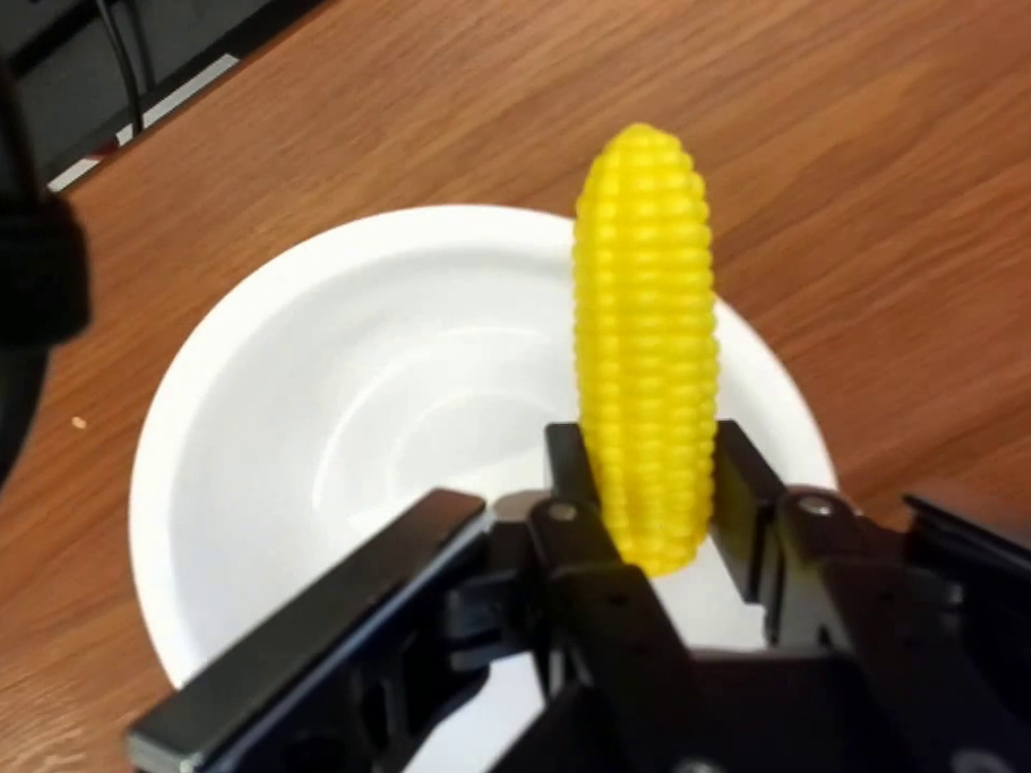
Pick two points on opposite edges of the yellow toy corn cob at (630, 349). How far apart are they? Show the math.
True span: about 2.7 cm
Edges: (575, 351), (716, 348)
Span in the image = sqrt((716 - 575)^2 + (351 - 348)^2) = 141 px
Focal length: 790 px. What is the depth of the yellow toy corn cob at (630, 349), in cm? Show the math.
Depth = focal length * true span / span in the image = 790 * 2.7 / 141 = 15.1 cm
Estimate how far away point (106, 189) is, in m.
0.289
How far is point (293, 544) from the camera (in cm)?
29.0
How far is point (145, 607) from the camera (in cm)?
25.7
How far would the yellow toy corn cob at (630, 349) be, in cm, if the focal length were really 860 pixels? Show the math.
Depth = focal length * true span / span in the image = 860 * 2.7 / 141 = 16.5 cm
